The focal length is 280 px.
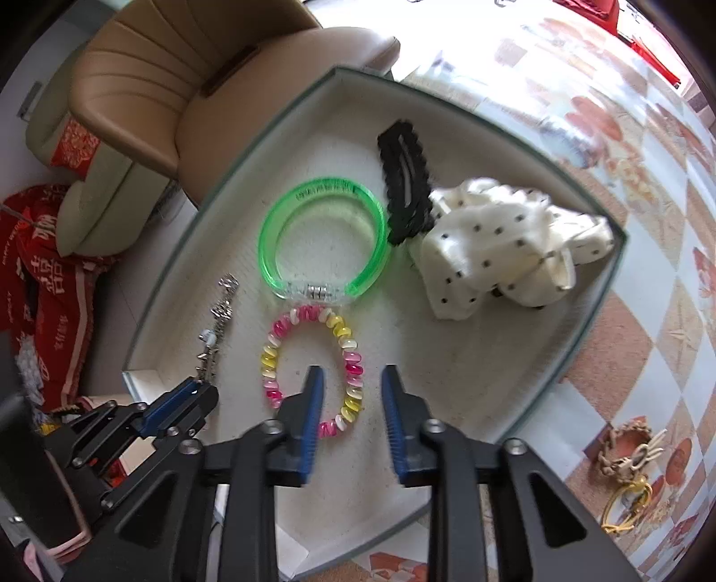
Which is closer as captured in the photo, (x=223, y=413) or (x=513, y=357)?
(x=513, y=357)

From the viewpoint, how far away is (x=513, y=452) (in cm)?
6.3

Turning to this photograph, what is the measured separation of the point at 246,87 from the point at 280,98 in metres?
0.122

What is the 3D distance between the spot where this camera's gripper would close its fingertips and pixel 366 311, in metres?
0.039

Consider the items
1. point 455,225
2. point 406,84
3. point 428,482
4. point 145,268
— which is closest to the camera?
point 428,482

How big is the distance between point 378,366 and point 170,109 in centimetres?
74.6

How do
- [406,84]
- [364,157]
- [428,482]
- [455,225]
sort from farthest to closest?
1. [364,157]
2. [406,84]
3. [455,225]
4. [428,482]

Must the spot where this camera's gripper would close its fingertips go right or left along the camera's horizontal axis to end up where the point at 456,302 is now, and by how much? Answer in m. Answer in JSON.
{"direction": "right", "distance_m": 0.047}

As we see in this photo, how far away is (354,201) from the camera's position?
157 mm

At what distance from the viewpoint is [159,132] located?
40.4 centimetres

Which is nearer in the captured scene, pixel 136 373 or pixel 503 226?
pixel 503 226

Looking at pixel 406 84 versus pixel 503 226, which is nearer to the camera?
pixel 503 226

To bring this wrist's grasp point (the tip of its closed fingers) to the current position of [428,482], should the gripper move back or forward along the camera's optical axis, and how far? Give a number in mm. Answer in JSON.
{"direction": "back", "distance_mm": 63}

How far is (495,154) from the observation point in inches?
4.78

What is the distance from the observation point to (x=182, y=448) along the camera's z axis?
64 millimetres

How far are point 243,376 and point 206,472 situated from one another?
108 mm

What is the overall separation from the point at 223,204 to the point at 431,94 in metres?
0.149

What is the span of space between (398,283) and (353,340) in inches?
1.52

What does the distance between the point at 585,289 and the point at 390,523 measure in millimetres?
164

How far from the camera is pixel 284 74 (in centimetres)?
35.8

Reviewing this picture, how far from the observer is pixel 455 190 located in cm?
12.0

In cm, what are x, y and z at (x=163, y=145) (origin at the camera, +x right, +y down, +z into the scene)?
(-39.6, -33.8, 40.7)

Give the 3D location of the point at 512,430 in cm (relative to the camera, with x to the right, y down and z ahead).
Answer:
(7.1, 5.5, 9.8)

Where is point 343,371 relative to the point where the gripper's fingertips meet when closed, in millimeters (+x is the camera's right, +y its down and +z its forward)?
(-5, 0, 19)

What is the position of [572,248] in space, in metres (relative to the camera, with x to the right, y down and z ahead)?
(0.086, -0.022, 0.080)

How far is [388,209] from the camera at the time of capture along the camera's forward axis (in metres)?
0.140

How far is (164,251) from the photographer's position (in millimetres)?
1033
